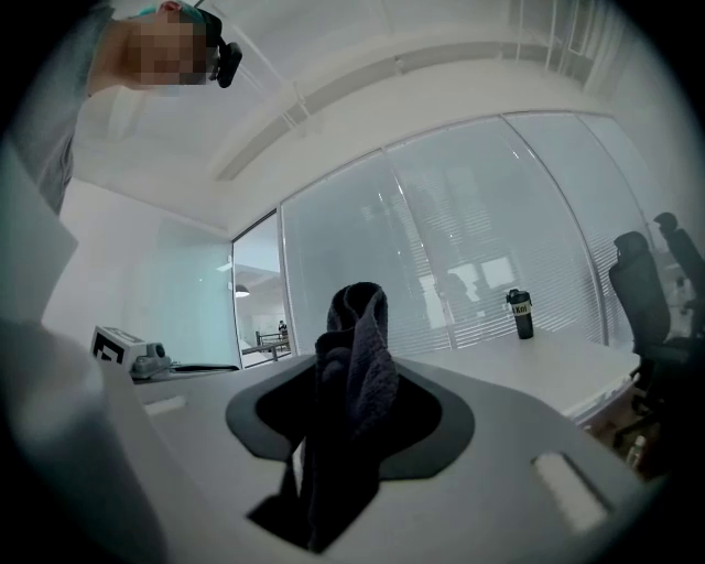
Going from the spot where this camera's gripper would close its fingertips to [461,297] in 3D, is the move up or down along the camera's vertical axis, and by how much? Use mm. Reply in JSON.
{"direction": "down", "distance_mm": 64}

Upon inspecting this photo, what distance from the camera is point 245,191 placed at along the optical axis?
6.163 ft

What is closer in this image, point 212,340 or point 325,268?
point 325,268

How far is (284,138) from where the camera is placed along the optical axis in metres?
1.702

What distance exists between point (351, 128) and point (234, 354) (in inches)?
105.69

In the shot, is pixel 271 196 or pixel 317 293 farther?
pixel 271 196

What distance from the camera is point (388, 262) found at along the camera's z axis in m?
1.019

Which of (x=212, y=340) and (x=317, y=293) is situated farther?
(x=212, y=340)

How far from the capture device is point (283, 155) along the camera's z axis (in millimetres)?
1642

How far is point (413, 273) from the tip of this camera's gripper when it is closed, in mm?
917

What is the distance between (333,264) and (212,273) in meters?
1.523

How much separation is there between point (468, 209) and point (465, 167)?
328 millimetres

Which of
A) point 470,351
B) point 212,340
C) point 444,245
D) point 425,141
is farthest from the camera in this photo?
point 212,340

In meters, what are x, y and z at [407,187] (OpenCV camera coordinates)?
(0.368, -0.604, 1.023)

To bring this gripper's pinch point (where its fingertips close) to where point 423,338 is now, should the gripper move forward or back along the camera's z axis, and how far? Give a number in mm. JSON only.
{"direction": "forward", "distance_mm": 765}

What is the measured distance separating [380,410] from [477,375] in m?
0.582

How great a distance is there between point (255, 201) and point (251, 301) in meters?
1.349

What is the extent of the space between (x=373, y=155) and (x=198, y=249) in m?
2.040

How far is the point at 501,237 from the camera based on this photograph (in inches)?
29.43

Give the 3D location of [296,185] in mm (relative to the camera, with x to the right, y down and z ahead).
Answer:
(-545, -888, 1459)

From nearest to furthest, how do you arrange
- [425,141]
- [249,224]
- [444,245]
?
1. [444,245]
2. [425,141]
3. [249,224]

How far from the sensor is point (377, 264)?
1.047 meters

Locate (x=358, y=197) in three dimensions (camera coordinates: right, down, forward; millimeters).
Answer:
(43, -589, 1170)

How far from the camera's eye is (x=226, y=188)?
201.4cm

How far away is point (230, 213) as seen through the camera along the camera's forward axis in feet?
6.407

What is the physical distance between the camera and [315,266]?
49.28 inches

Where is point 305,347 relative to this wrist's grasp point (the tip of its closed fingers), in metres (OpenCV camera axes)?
(-0.360, 0.499, 1.104)
